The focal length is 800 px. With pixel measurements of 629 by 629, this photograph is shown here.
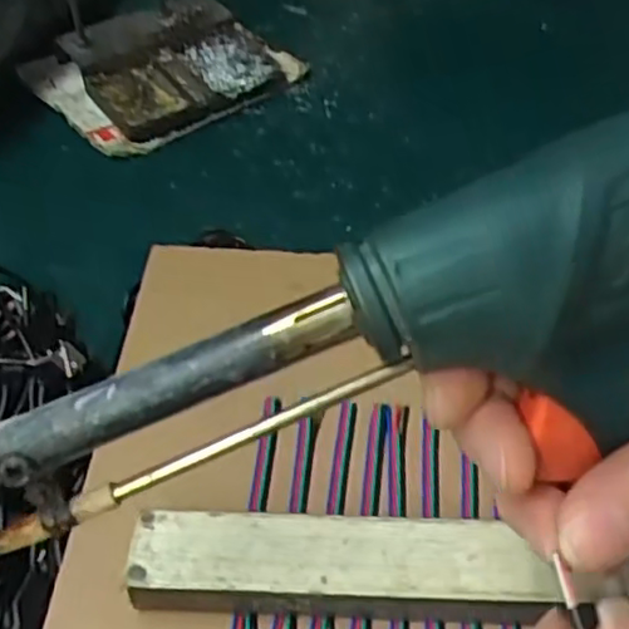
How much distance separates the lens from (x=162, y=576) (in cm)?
25.0

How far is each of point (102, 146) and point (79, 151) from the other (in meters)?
0.013

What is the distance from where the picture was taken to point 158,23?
514 mm

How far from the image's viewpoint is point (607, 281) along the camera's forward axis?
155mm

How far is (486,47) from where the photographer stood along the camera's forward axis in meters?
0.730

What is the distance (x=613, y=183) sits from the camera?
153mm

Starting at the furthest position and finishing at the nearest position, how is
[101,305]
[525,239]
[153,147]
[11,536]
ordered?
[153,147], [101,305], [11,536], [525,239]

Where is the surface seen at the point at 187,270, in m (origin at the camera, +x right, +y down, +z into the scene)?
(-0.058, -0.020, 0.366)

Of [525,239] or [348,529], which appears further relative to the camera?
[348,529]

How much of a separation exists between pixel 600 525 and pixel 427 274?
67 millimetres

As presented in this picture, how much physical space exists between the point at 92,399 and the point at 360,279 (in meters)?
0.062

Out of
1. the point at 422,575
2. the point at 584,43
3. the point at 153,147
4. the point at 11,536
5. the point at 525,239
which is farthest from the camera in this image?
the point at 584,43

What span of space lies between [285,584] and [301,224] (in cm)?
23.2

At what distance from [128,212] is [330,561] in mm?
248

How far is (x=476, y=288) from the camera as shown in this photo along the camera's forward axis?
0.515 feet

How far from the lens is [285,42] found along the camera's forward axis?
0.546 metres

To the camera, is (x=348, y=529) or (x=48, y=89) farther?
(x=48, y=89)

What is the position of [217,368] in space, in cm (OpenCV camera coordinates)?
(-2.0, 1.1, 16.8)

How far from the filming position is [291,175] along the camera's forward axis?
46.2 cm

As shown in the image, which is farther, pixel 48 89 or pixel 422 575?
pixel 48 89

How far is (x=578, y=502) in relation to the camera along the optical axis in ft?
0.571

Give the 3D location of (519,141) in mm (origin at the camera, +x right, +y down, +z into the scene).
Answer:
(218, -185, 844)

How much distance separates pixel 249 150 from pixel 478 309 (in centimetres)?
34.1
